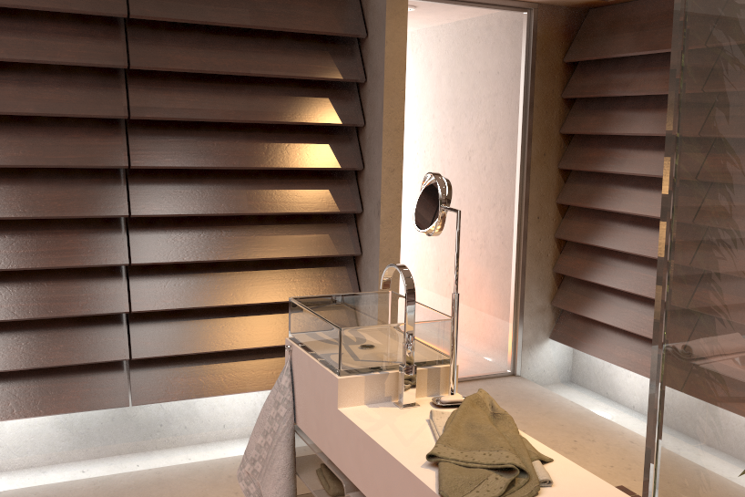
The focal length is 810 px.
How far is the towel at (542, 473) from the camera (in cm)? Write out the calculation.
Endpoints: (428, 422), (549, 474)
Actual span ≈ 29.6 cm
Span in the image = √((549 - 428)² + (474 - 422)²) = 132 px
Depth = focal length · actual span / span in the image = 810 · 29.6 / 132 = 181.6 cm
